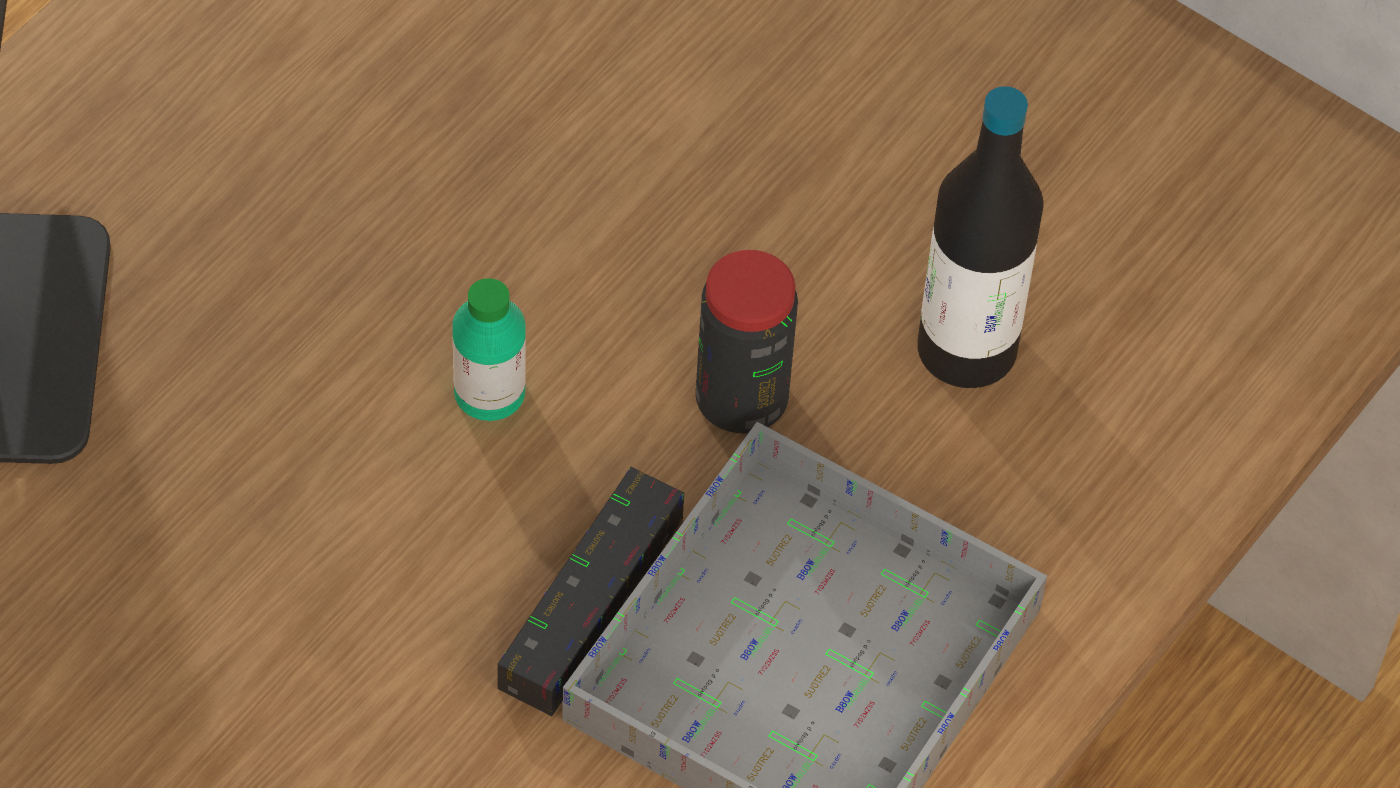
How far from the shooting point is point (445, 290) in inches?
124.01

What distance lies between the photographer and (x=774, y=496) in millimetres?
3056

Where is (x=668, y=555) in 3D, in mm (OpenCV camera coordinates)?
(-22, 115, 2972)

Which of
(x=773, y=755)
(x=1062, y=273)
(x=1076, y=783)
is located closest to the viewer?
(x=773, y=755)

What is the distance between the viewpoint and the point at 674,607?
3001 millimetres

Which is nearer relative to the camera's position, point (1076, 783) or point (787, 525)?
point (787, 525)

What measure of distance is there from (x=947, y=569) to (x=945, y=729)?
0.535ft

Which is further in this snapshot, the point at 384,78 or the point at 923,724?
the point at 384,78

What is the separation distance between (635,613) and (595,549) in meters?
0.06

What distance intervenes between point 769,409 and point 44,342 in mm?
542

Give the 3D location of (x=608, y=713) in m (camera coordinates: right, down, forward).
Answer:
(-0.064, 0.223, 2.901)

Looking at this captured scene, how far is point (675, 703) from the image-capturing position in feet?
9.70

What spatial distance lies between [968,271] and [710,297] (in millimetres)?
188

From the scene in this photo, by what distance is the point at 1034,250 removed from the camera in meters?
3.01

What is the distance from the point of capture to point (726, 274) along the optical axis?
9.795 feet

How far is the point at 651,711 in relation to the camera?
2.95 m

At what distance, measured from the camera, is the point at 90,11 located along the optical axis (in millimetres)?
3285
